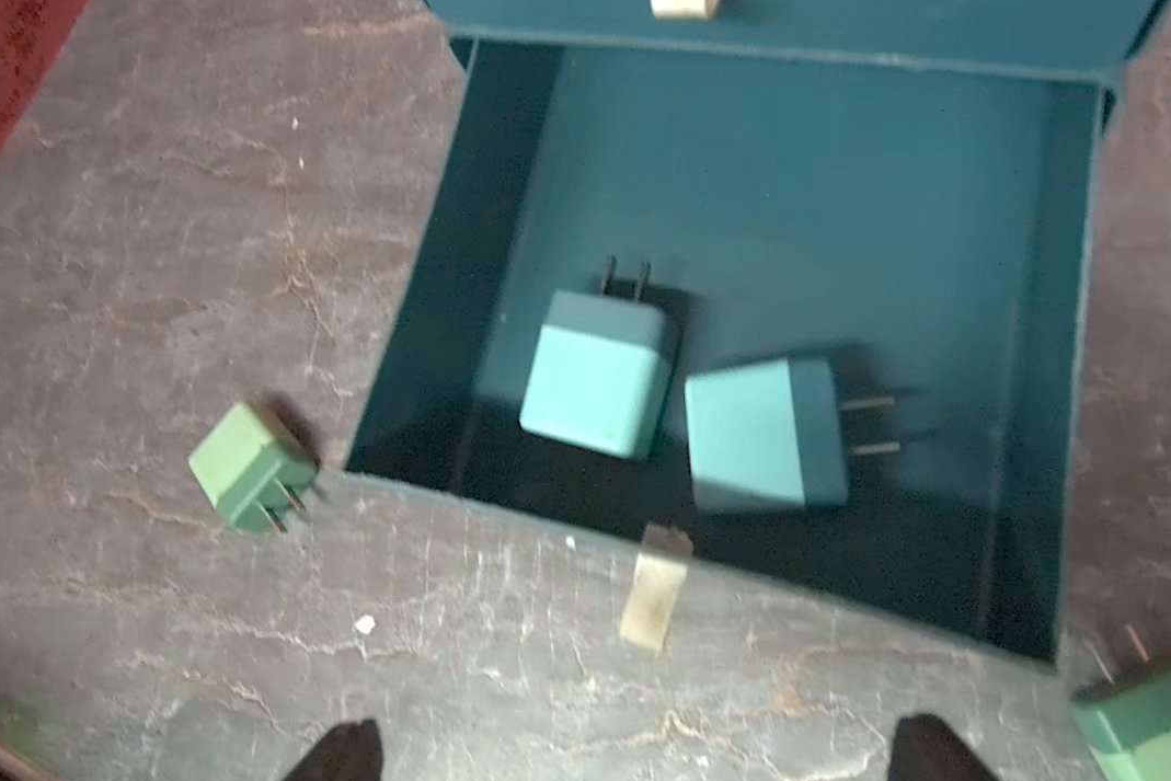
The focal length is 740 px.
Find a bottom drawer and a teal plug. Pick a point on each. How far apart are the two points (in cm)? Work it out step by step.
Bottom drawer: pixel (852, 214), depth ≈ 25.1 cm
Teal plug: pixel (605, 346), depth ≈ 23.6 cm
Offset in the image plane ≈ 9.4 cm
Depth offset = 25.1 - 23.6 = 1.5 cm
Total distance = sqrt(offset in the image plane^2 + depth offset^2) = sqrt(9.4^2 + 1.5^2) = 9.5 cm
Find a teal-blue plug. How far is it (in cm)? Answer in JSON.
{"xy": [772, 456], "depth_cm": 21.1}
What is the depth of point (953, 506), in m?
0.22
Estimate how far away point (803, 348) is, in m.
0.24
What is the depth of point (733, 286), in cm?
25.6
